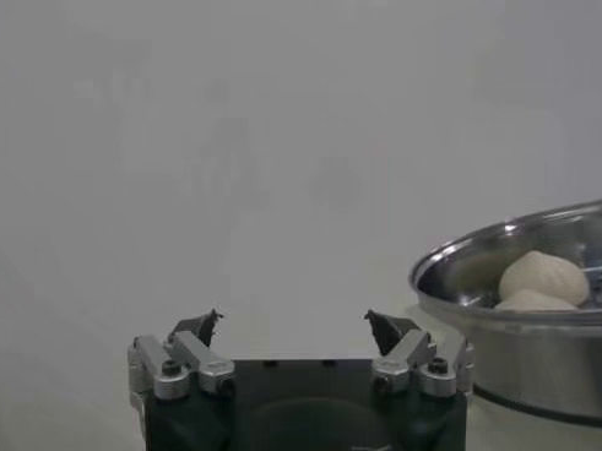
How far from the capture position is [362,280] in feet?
2.225

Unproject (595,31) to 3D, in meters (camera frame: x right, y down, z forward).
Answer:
(0.490, -0.324, 0.708)

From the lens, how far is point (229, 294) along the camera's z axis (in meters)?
0.642

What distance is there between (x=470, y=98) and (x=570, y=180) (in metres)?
0.233

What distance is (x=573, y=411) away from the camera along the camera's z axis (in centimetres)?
26.2

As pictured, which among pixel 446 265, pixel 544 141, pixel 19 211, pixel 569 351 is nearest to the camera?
pixel 569 351

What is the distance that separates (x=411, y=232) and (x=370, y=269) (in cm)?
9.1

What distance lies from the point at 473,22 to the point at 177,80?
0.484 meters

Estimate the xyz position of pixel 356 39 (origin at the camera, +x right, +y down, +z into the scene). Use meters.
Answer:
(0.086, -0.291, 0.641)

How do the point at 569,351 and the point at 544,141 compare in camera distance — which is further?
the point at 544,141

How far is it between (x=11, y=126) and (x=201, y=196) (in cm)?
29.5

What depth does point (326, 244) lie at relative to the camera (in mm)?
662

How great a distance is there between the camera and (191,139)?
2.000ft

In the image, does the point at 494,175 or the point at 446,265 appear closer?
the point at 446,265

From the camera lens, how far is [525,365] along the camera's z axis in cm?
27.1

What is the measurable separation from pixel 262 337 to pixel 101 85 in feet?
1.525

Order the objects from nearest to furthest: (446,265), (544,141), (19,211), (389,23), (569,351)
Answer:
(569,351)
(446,265)
(19,211)
(389,23)
(544,141)

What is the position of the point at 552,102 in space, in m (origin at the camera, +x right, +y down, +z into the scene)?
(0.422, -0.207, 0.707)

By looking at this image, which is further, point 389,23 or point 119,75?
point 389,23

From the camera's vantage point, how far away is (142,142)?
0.597 m

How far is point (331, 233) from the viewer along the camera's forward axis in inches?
26.05

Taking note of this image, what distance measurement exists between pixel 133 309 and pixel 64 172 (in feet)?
0.767

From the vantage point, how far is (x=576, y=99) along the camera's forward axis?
0.714 meters
